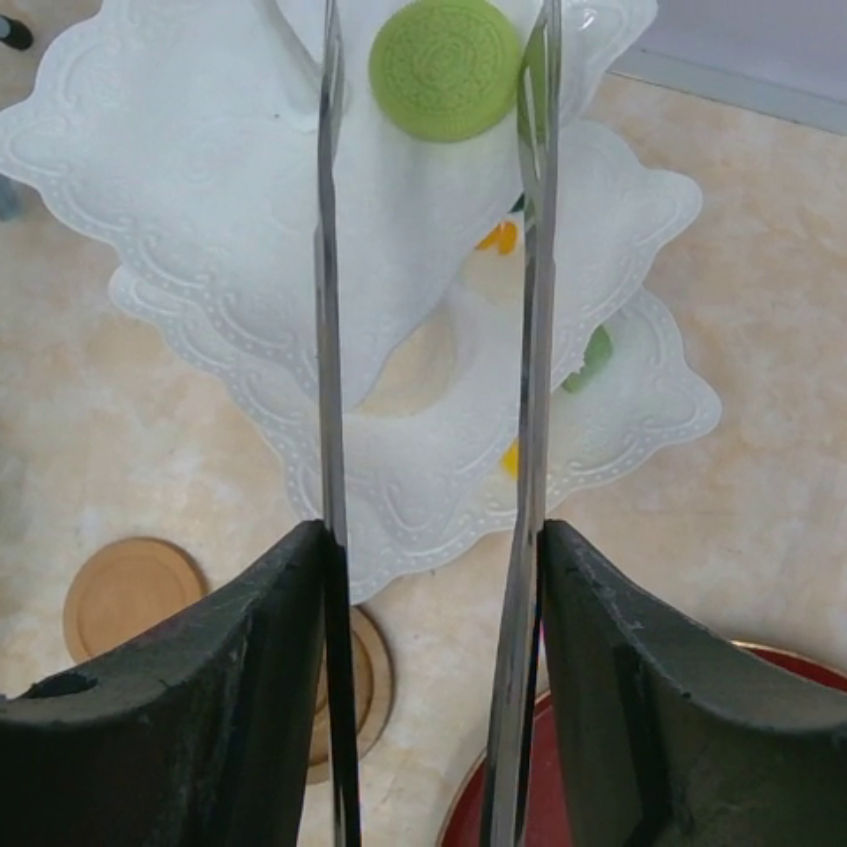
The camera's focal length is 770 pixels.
Question: Assuming the gripper stays put, which way should the stand at pixel (184, 159) be moved to align with it? Answer left or right. Format: JSON
Answer: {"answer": "right"}

Question: Judging by the photo, is the stand at pixel (184, 159) more to the left or more to the right than the green round at pixel (443, 67)? Format: JSON
Answer: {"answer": "left"}

